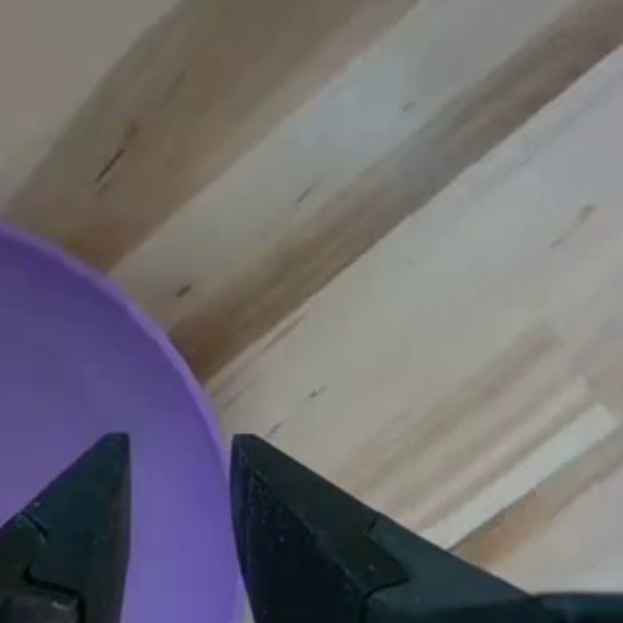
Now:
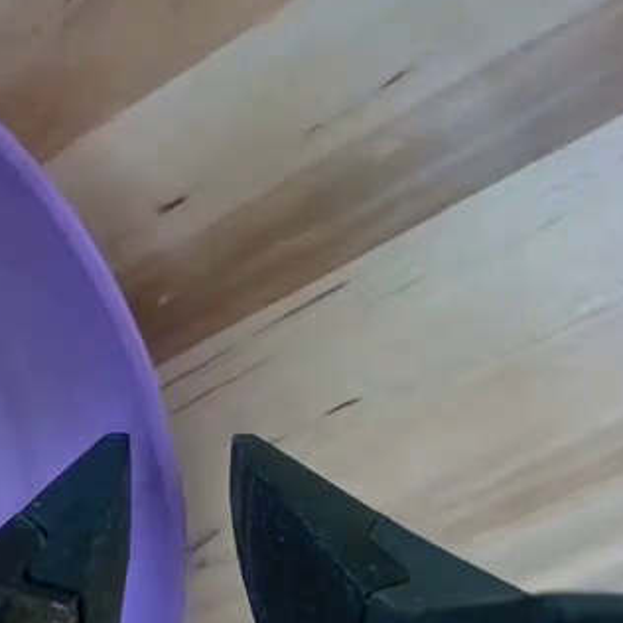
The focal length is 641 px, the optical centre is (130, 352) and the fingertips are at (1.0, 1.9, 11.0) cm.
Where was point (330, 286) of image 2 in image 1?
[307, 310]
